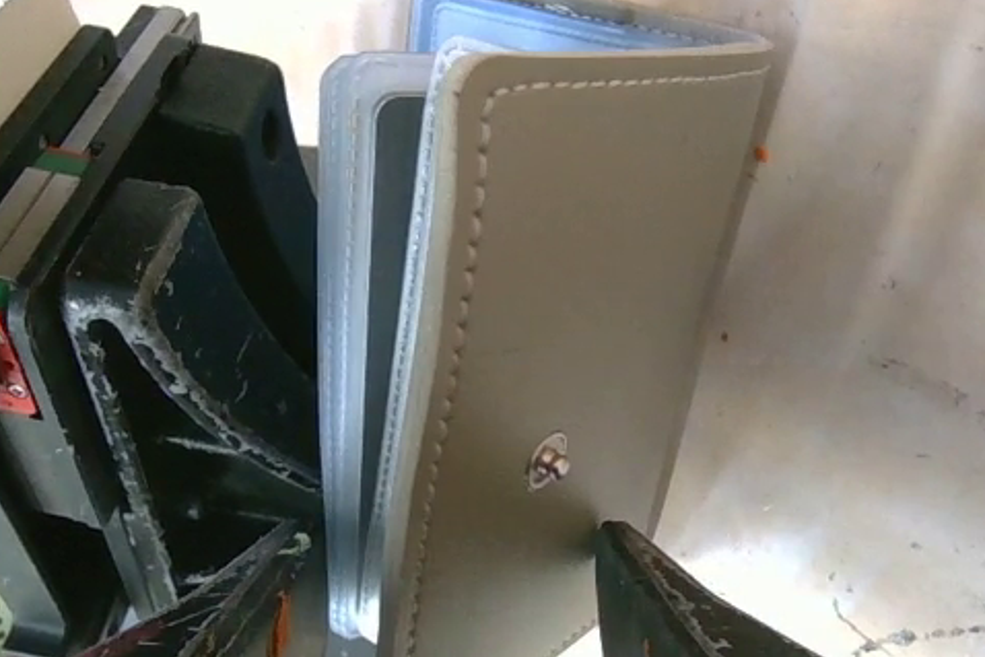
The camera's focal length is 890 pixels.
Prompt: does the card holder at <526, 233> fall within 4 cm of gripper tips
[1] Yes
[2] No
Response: 2

